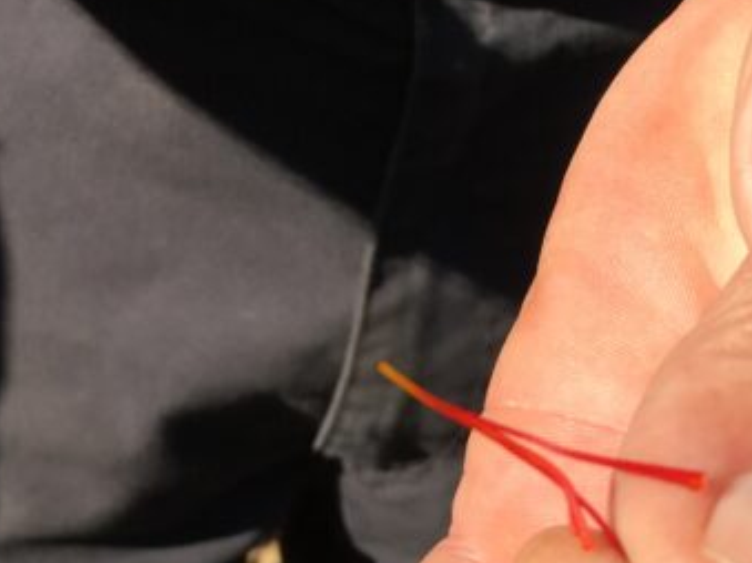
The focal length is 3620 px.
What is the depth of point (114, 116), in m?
0.52
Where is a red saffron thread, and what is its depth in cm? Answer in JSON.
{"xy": [542, 453], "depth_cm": 39.0}
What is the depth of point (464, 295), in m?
0.52
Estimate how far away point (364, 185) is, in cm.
51.8
